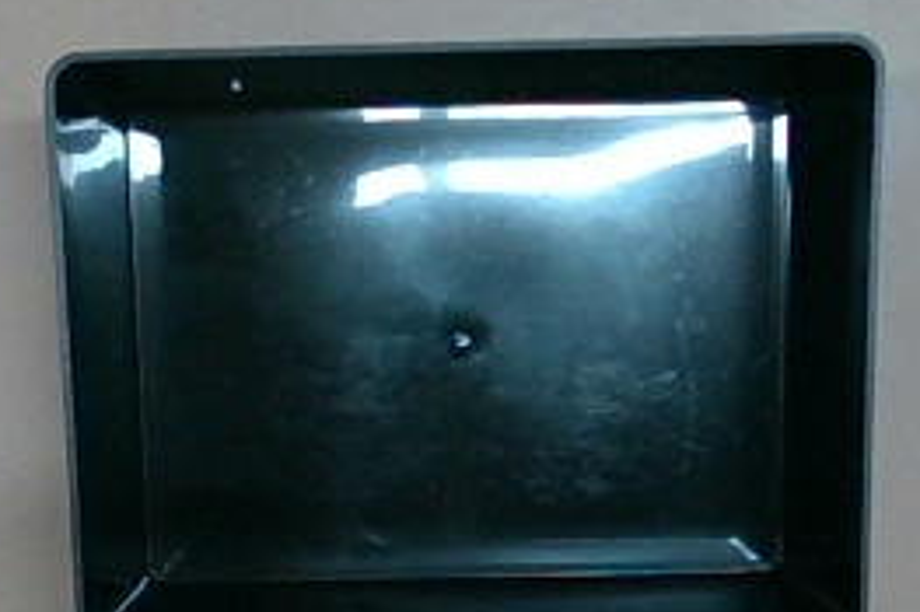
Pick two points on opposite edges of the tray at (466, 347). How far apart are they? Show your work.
True size ≈ 33.2 cm
Opposite edges: (69, 356), (870, 341)
Size in pixels = √((870 - 69)² + (356 - 341)²) = 801 px
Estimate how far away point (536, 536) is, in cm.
64.4
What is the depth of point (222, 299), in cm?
63.1
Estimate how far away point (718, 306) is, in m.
0.625
